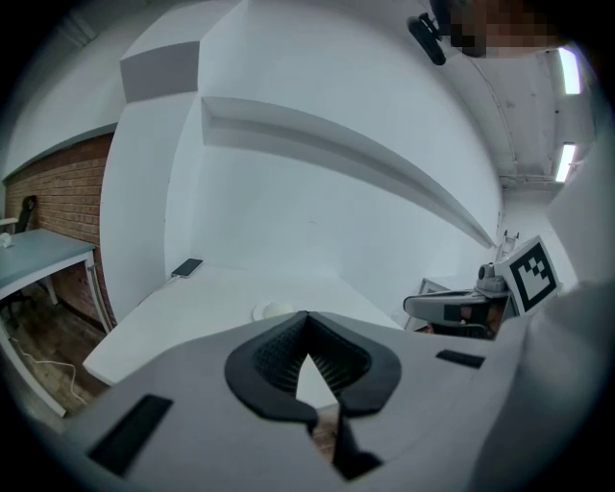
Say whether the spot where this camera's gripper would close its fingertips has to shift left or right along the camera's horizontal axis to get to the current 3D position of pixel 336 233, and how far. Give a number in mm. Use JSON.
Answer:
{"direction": "right", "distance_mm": 154}

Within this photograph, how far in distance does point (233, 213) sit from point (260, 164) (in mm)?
254

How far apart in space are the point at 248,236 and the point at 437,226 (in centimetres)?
148.8

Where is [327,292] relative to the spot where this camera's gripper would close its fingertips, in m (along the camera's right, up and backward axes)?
(0.081, -0.166, -0.481)

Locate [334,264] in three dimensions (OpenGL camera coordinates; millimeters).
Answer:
(159, -131, -787)

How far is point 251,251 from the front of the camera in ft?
2.15

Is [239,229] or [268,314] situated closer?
[268,314]

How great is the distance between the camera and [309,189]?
2.211ft

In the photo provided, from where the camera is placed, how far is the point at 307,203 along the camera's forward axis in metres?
0.68

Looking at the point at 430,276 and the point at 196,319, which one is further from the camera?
the point at 430,276

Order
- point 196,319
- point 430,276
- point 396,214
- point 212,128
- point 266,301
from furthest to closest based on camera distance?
1. point 430,276
2. point 396,214
3. point 212,128
4. point 266,301
5. point 196,319

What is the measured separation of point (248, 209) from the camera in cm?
61.7

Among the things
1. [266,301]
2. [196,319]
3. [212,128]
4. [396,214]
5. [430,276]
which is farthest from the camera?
[430,276]

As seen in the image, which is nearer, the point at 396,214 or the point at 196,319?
the point at 196,319

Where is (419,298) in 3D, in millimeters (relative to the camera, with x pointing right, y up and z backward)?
(146, -74, -152)

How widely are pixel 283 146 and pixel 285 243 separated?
1.514 feet

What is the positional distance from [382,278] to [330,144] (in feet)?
2.92

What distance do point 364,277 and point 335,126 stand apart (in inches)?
32.90

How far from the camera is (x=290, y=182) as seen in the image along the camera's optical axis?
64.3cm

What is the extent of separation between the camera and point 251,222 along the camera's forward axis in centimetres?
63.1

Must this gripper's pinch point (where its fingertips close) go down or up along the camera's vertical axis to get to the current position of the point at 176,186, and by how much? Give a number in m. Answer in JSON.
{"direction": "up", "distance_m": 0.250}

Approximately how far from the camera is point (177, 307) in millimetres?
305

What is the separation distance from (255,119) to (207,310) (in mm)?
766

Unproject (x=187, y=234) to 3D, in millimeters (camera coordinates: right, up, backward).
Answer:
(-533, 27, -546)

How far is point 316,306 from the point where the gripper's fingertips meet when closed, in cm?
41.1

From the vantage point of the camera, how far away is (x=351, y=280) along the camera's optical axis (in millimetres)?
839

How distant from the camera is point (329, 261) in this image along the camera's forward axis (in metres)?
0.77
